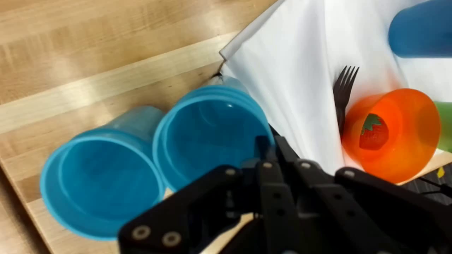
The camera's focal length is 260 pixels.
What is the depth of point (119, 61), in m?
0.274
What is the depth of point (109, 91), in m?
0.276
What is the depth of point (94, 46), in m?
0.266
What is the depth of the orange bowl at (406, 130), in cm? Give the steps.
Physical size ≈ 12.1 cm
Opposite edges: (347, 112), (435, 149)
Apparent size = √((435 − 347)² + (149 − 112)²) = 95 px
Depth = focal length × physical size / apparent size = 260 × 12.1 / 95 = 33.1 cm
